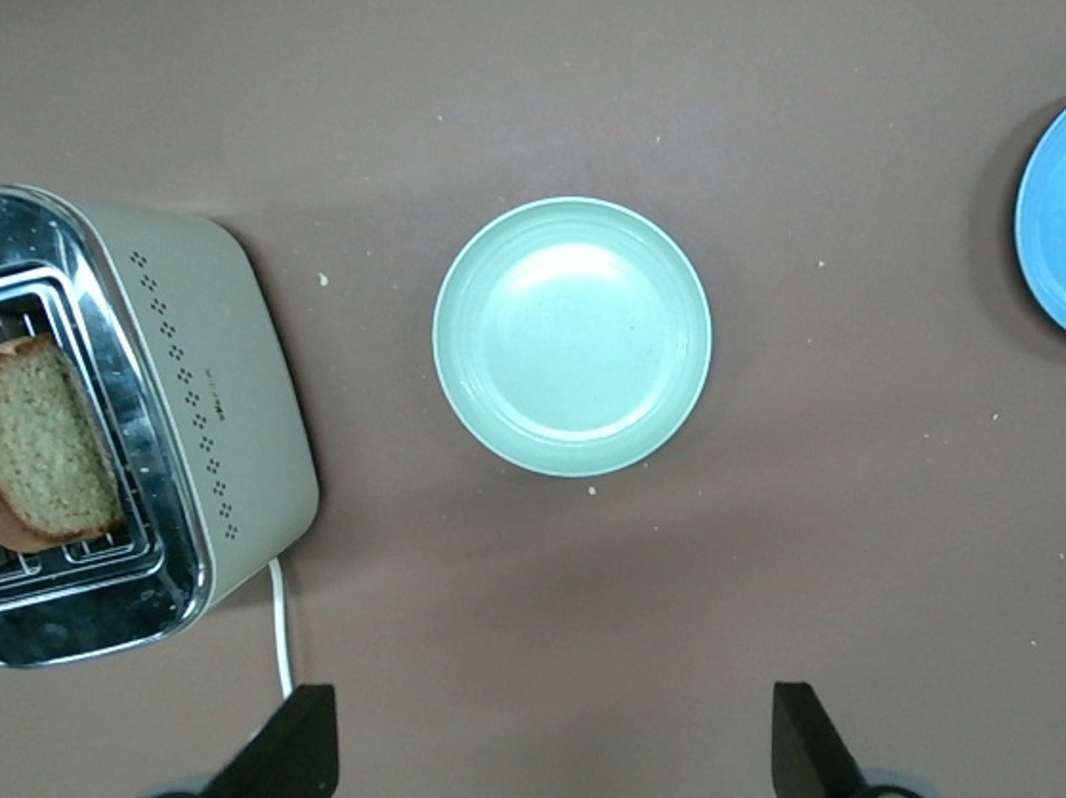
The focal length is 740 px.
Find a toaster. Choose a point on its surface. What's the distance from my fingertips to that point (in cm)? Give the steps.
Where the fingertips would meet: pixel (557, 698), depth ≈ 16.4 cm
Toaster: pixel (146, 294), depth ≈ 39.3 cm
Forward = object depth - fingertip depth = 39.3 - 16.4 = 22.9 cm
Right of the fingertips ≈ -23.5 cm
Down from the fingertips ≈ -12.9 cm
Total distance = √(forward² + right² + down²) = √(22.9² + (-23.5)² + (-12.9)²) = 35.3 cm
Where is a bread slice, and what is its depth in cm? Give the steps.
Location: (52, 487)
Opposite edges: (20, 338), (58, 545)
Apparent span = √((58 - 20)² + (545 - 338)²) = 210 px
Real span ≈ 10.6 cm
Depth = focal length · real span / apparent span = 740 · 10.6 / 210 = 37.4 cm
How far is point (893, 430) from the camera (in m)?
0.562
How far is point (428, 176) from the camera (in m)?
0.528
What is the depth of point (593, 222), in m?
0.519
